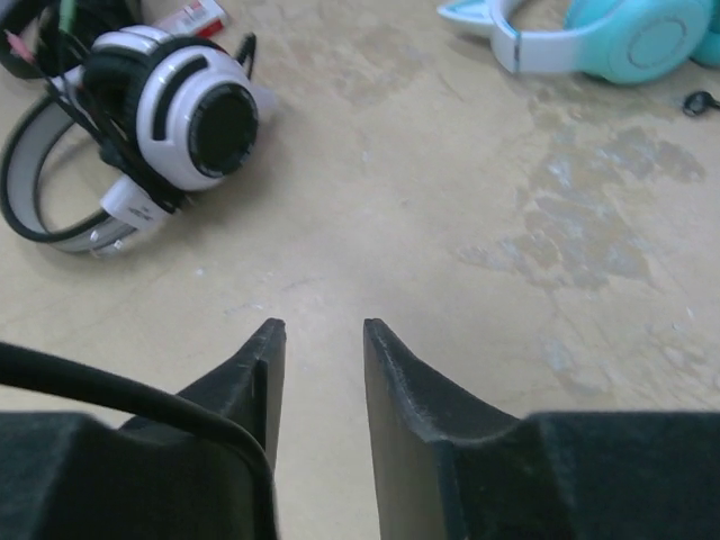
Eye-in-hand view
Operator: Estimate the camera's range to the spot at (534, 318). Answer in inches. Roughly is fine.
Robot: 12
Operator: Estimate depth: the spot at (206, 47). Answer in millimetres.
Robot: 322
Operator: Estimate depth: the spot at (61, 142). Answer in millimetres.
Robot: 425
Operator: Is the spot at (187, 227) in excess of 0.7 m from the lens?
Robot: no
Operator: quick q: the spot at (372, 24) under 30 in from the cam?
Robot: yes
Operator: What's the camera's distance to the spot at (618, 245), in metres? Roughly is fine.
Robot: 0.32
